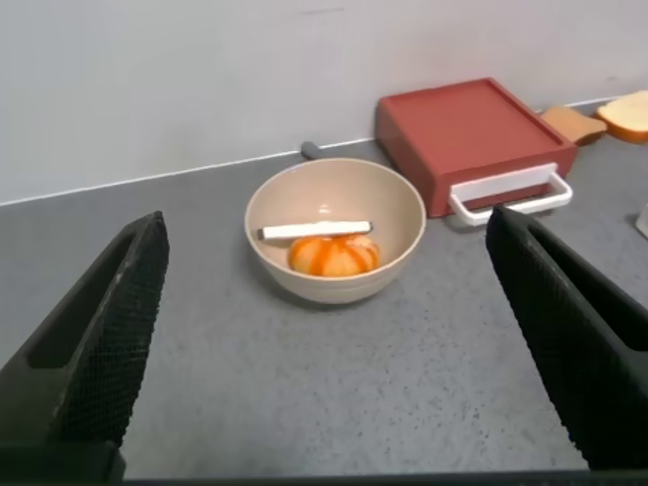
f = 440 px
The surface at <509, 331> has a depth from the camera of 0.485 metres.
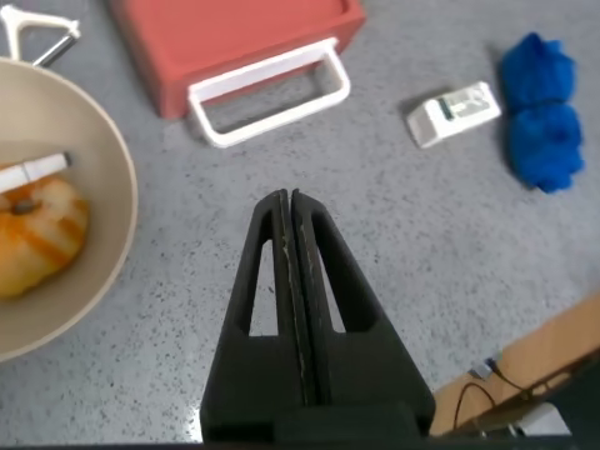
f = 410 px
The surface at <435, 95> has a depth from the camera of 0.475 metres.
